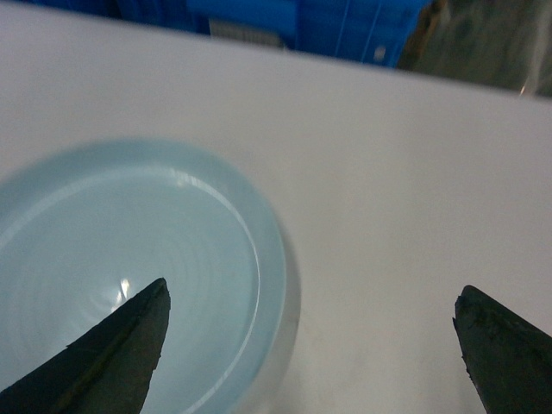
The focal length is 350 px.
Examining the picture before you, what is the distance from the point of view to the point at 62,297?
0.608 ft

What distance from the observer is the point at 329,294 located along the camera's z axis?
0.197 meters

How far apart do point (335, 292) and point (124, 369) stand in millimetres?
139

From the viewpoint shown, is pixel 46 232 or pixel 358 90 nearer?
pixel 46 232

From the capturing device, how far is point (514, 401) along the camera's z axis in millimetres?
78

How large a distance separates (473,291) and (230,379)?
4.89 inches

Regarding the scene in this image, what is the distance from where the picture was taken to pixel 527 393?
7.5 cm

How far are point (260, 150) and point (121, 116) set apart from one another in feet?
0.353

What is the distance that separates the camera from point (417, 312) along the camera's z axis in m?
0.196

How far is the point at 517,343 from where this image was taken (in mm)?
77

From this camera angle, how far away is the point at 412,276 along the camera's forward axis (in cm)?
20.7

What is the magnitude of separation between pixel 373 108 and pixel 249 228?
0.152m

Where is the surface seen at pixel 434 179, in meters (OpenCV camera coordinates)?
(0.111, -0.025, 0.248)

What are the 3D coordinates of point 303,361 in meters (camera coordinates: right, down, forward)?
(0.012, 0.076, 0.177)

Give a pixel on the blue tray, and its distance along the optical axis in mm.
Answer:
(130,268), 196 mm

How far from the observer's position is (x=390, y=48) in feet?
1.097

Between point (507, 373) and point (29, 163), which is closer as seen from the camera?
point (507, 373)

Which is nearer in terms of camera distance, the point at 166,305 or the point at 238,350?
the point at 166,305
